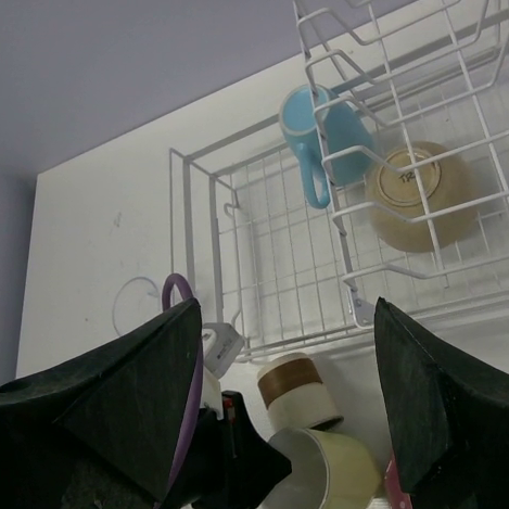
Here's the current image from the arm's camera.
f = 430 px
**What's the camera's distance to the light-blue mug at 346,130?
a. 5.3 inches
b. 17.4 inches
c. 9.6 inches**
b

**Estimate the distance between the fingertips and the small tan cup at 297,401.
a. 22.3 inches
b. 38.6 inches
c. 12.9 inches**
c

**Project the fingertip-to-rack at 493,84 vector onto the approach axis: how long is it?
a. 14.6 inches
b. 30.2 inches**
a

**How far forward along the tool axis does the yellow-green mug at 333,480 sit relative to the gripper's fingertips? I need it in inches.**
0.2 inches

